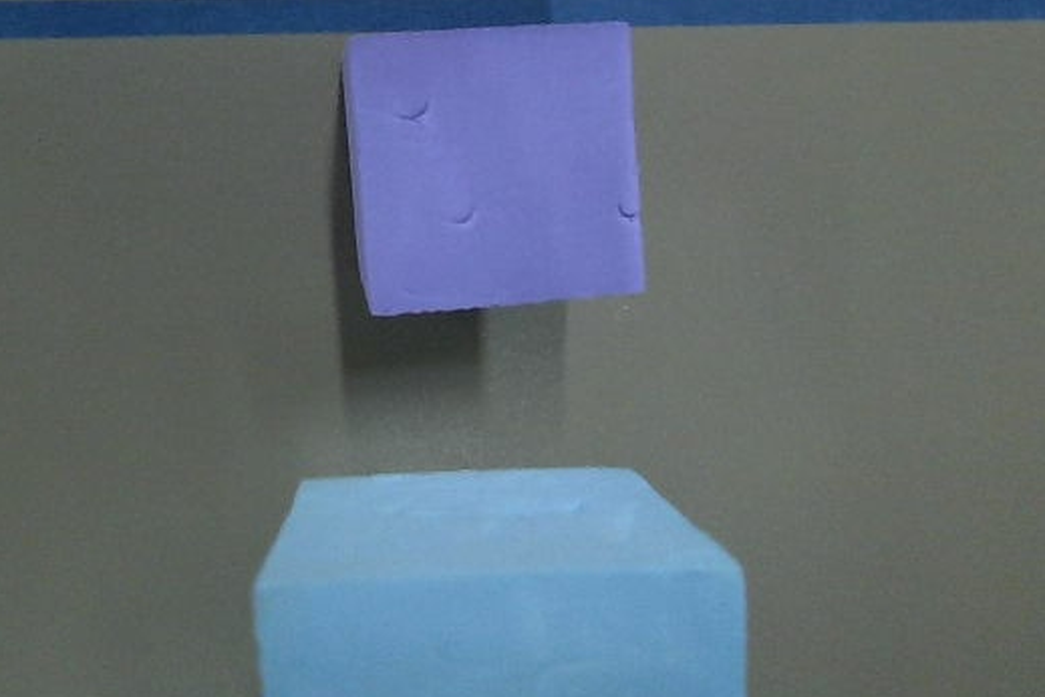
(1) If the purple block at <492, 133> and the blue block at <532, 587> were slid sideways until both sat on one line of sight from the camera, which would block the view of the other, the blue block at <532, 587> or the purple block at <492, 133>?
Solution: The blue block
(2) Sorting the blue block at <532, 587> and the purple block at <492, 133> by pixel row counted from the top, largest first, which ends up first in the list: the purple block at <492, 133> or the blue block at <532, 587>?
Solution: The blue block
